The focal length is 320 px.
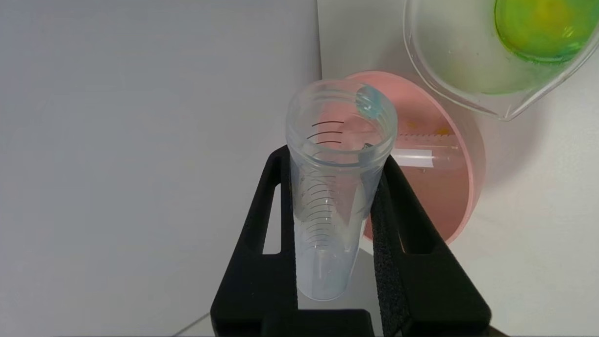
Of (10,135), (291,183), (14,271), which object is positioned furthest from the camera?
(14,271)

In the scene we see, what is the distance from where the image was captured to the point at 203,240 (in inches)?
12.82

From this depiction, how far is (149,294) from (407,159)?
0.887 feet

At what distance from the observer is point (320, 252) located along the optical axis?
0.131 metres

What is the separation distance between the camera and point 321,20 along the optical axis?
33.6 centimetres

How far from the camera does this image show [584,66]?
19.0cm

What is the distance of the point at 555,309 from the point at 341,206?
0.264 meters

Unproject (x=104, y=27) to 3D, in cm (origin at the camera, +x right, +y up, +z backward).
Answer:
(-13.9, 10.1, -22.5)

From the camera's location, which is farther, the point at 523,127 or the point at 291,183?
the point at 523,127

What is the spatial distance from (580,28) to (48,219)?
37.7cm

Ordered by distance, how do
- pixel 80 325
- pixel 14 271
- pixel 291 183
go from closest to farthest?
pixel 291 183, pixel 14 271, pixel 80 325

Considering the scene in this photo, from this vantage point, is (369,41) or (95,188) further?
(369,41)

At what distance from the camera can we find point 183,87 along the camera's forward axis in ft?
0.888

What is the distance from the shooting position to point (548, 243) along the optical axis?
24.2 cm

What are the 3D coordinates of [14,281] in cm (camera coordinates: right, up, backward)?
(-21.3, -8.4, -23.7)

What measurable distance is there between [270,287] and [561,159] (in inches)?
9.46

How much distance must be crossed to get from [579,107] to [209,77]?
0.276 m

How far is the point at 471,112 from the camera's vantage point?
0.252 metres

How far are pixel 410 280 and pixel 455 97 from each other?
11.2 centimetres

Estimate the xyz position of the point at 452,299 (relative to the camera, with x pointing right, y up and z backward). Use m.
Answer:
(0.032, -0.027, -0.065)

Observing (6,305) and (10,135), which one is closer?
(10,135)

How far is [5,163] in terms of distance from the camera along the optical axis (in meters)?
0.214

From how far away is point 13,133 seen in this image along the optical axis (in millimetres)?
212
